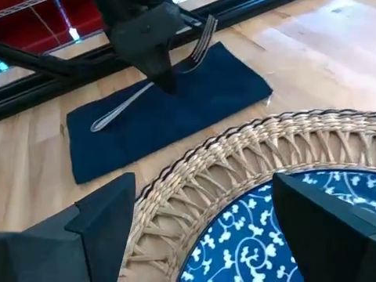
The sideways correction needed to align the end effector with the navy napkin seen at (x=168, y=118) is 30 mm to the left.
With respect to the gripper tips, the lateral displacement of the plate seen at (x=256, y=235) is 40 mm to the right.
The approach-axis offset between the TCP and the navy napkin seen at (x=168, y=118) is 194 mm.
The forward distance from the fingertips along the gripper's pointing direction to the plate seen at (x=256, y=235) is 48 mm.
